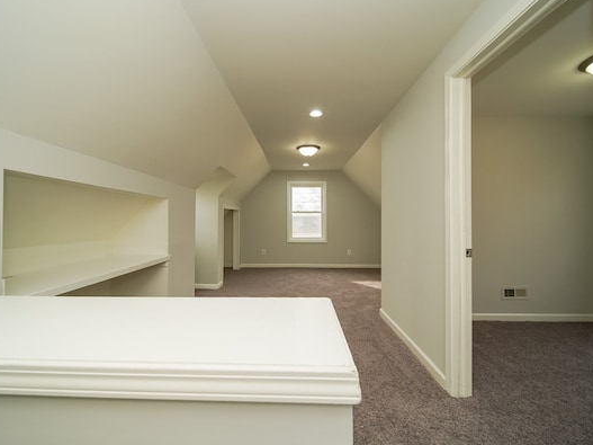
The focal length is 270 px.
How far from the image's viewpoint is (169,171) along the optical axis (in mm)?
2615

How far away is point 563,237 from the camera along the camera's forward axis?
2.98m

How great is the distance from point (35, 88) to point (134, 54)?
17.5 inches

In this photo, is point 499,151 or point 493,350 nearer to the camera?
point 493,350

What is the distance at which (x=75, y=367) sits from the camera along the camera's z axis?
0.46 meters

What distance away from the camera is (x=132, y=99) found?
1510 millimetres

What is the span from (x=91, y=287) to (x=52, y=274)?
1.00 m

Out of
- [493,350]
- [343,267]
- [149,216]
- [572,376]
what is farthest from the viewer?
[343,267]

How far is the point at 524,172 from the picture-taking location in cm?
298

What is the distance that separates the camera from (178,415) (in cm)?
48

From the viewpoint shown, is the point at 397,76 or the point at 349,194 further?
the point at 349,194

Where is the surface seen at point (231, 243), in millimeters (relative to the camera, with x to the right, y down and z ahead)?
(-1557, 498, 6519)

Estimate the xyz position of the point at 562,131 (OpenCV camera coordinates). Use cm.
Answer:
(281, -97, 295)

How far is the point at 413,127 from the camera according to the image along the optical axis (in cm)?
225

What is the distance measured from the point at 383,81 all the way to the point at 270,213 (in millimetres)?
4763

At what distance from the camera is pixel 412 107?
7.40 ft

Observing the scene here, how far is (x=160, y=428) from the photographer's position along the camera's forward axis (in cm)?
49

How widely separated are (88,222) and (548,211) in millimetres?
4532

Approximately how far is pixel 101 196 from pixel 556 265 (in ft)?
14.7

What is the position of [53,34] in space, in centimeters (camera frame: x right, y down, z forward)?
(-89, -69, 98)

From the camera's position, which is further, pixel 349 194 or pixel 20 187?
pixel 349 194

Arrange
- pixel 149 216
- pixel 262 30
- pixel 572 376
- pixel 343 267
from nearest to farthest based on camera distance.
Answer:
pixel 262 30 → pixel 572 376 → pixel 149 216 → pixel 343 267

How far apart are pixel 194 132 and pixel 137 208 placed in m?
1.02
